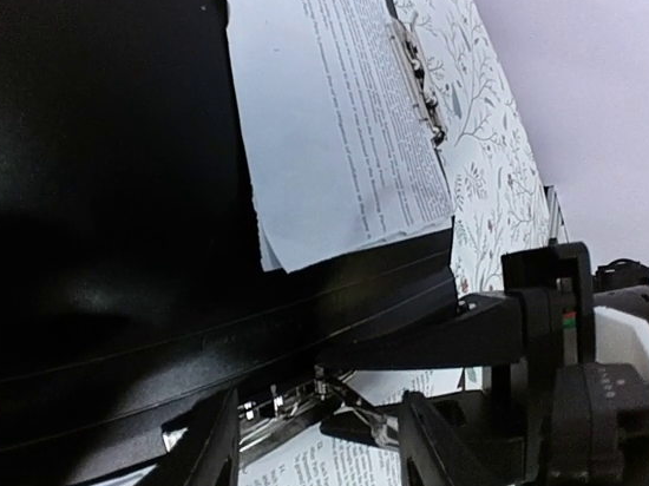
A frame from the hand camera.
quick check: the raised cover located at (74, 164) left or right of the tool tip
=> Left.
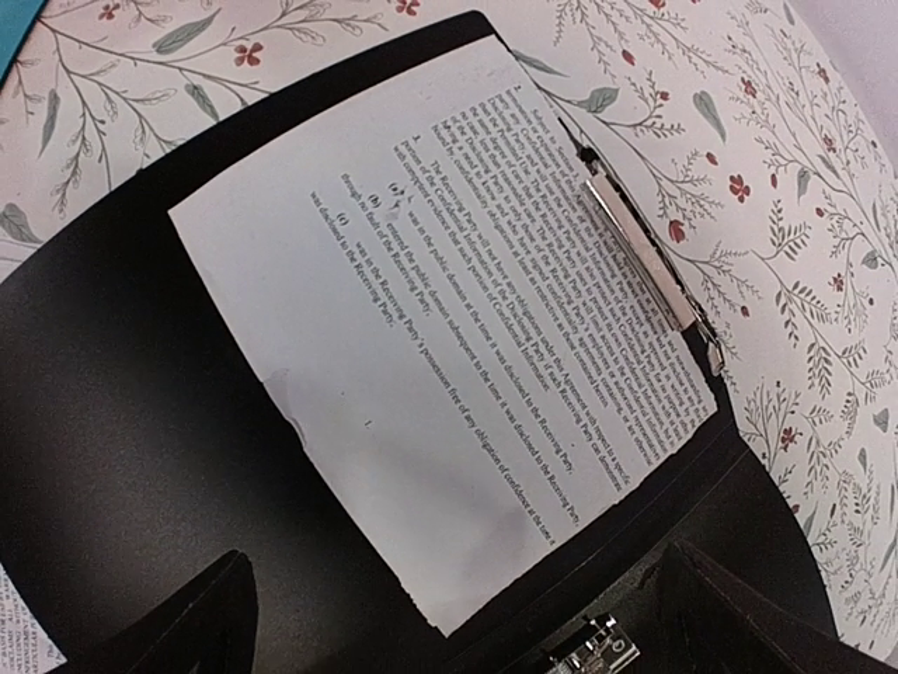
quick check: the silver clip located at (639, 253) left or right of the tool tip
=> Right.
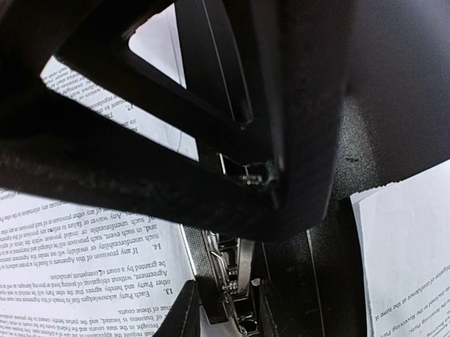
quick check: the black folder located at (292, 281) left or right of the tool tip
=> Right.
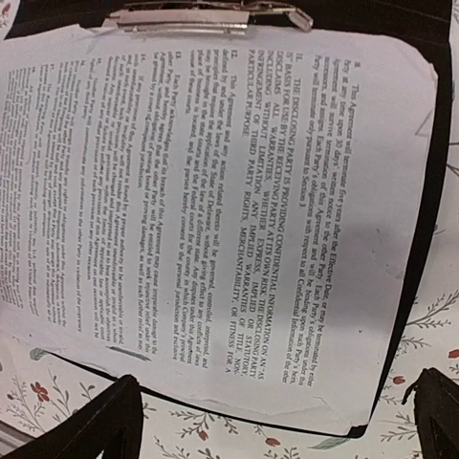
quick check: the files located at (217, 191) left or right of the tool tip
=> Left.
